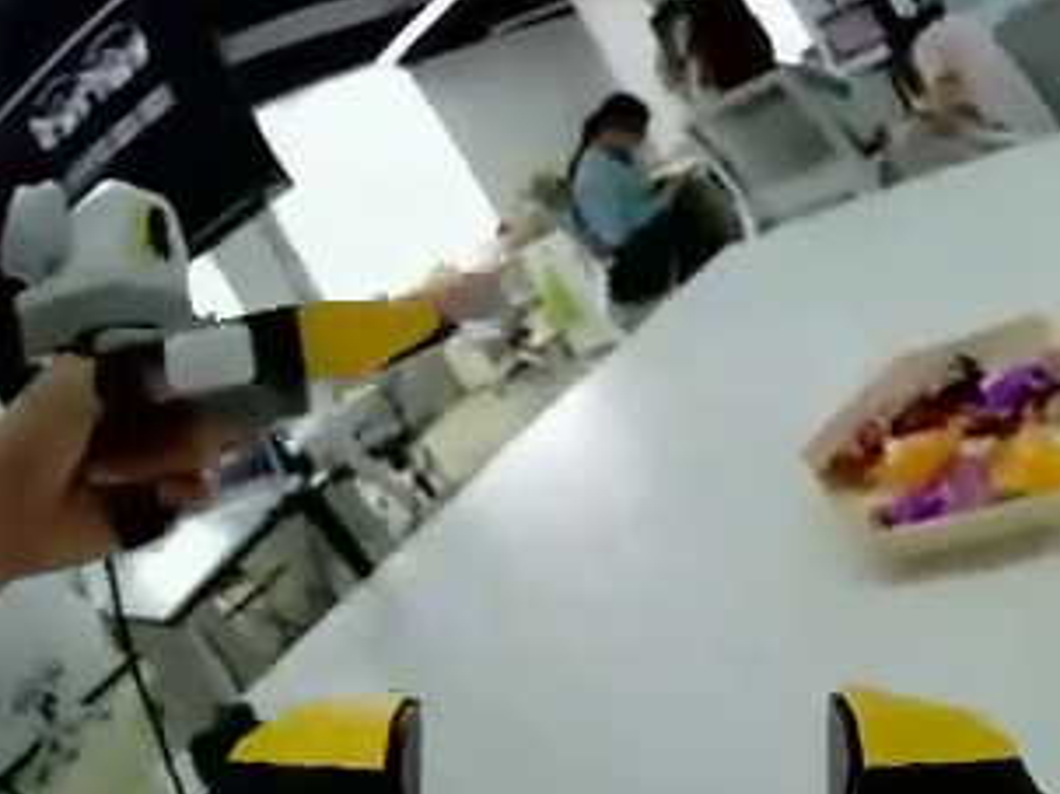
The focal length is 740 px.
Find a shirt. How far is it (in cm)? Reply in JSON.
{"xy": [617, 197], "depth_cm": 268.7}
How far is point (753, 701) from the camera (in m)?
0.335
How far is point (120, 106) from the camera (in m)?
0.722
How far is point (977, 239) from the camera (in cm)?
71.7
